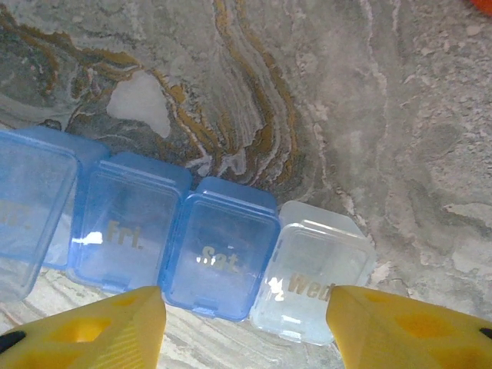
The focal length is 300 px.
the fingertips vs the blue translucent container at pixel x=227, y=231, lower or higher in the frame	lower
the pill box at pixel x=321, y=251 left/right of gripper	right
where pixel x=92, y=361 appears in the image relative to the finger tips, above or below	below
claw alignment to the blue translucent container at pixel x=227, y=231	6 millimetres to the left, then 24 millimetres up
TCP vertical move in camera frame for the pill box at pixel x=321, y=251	up
